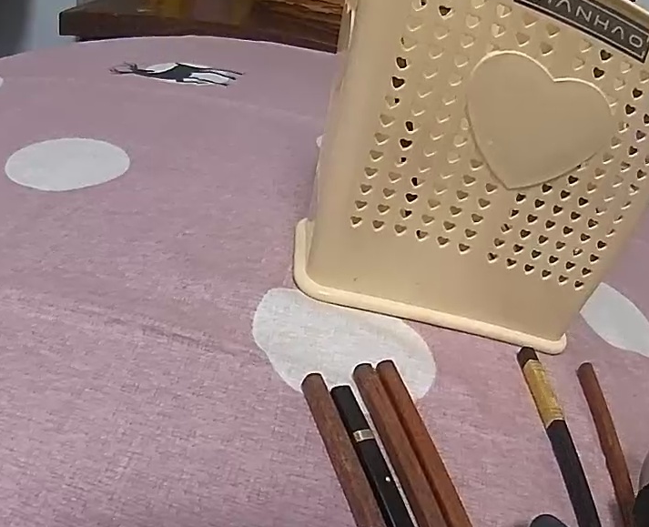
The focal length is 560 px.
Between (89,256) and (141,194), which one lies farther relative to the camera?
(141,194)

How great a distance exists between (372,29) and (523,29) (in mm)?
50

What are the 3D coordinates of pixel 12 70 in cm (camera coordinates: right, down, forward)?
(-25.7, -18.5, 41.5)

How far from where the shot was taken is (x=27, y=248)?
0.707ft

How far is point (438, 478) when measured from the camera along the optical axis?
0.536 ft

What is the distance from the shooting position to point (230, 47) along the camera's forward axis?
0.56 meters

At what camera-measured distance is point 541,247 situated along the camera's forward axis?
0.708 feet

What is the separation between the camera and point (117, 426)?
0.506 ft

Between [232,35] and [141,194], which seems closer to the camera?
[141,194]

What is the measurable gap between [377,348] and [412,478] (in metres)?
0.06

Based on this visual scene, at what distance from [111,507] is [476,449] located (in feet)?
0.41

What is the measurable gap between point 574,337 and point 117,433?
22.0 centimetres

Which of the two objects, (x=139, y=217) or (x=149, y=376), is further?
(x=139, y=217)

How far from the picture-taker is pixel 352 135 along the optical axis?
192mm

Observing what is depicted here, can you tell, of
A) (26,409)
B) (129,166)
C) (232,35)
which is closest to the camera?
(26,409)

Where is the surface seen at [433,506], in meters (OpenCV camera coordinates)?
(0.035, 0.070, 0.154)

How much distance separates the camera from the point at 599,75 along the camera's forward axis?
0.568 feet

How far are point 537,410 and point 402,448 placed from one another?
7.4cm

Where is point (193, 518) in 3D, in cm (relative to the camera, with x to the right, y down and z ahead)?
(-3.5, 6.9, 13.6)

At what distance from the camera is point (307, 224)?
274mm

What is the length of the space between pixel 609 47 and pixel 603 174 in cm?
5.1

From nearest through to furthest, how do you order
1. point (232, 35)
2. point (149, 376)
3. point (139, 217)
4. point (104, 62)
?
point (149, 376) → point (139, 217) → point (104, 62) → point (232, 35)

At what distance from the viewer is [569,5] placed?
0.16 meters
